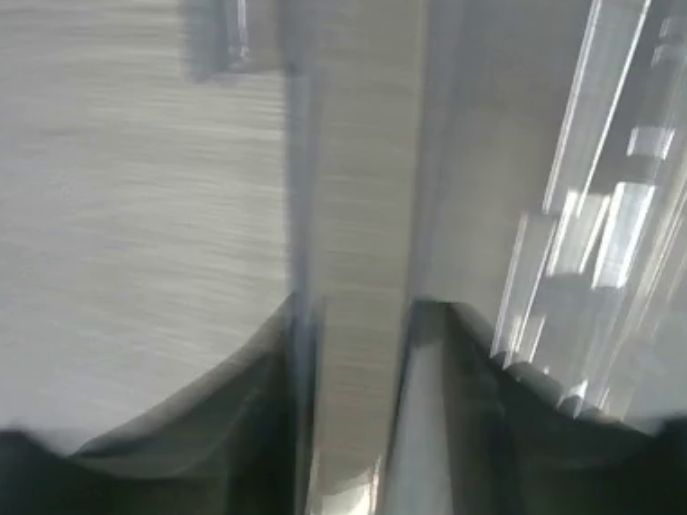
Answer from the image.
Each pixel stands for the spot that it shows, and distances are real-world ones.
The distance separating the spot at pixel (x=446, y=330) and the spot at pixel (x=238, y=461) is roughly 6.1cm.
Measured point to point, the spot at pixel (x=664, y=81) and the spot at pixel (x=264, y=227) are 12.2cm apart.
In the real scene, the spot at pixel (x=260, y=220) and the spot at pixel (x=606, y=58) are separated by 11.2cm, point to point.
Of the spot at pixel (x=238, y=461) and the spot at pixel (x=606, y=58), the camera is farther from the spot at pixel (x=606, y=58).
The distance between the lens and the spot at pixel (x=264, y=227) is 22.2cm.
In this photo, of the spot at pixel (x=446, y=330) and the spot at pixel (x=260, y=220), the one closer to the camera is the spot at pixel (x=446, y=330).
